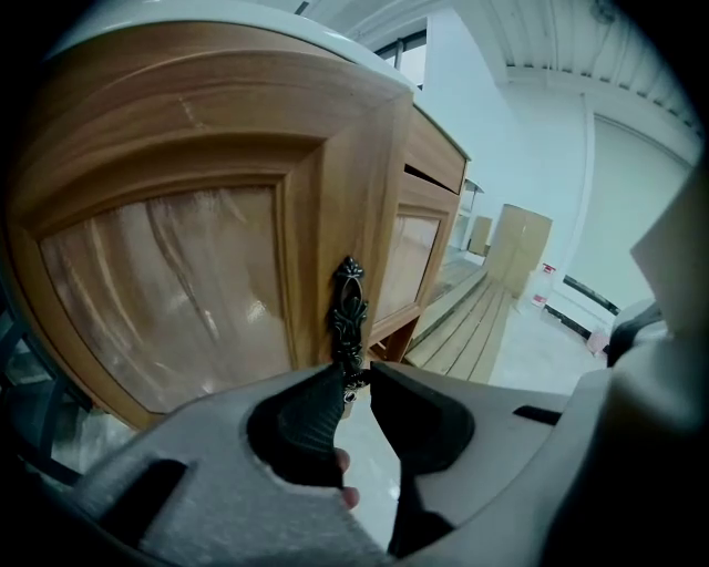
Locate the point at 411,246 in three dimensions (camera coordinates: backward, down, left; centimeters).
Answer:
(-24.2, -5.1, -8.7)

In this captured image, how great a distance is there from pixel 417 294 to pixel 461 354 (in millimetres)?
547

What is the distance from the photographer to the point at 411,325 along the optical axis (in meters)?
0.42

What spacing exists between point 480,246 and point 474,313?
136.7 cm

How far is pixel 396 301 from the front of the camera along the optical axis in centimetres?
29.2

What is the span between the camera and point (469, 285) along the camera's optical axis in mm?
1131

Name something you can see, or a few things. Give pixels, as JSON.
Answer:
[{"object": "door", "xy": [222, 277]}, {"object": "ornate dark handle", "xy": [349, 310]}]

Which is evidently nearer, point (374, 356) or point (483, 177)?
point (374, 356)

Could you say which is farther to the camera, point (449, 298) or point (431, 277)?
point (449, 298)

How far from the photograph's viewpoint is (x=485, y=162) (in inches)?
59.11

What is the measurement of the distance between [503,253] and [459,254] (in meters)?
0.56

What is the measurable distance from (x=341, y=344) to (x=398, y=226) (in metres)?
0.16

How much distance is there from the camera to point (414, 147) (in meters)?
0.16

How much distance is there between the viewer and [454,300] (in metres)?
0.89

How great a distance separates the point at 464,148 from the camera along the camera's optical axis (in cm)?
21.2

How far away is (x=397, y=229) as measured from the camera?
0.20 m

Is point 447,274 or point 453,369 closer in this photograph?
point 453,369

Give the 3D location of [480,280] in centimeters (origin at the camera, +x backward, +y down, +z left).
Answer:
(-134.0, 0.4, -118.1)
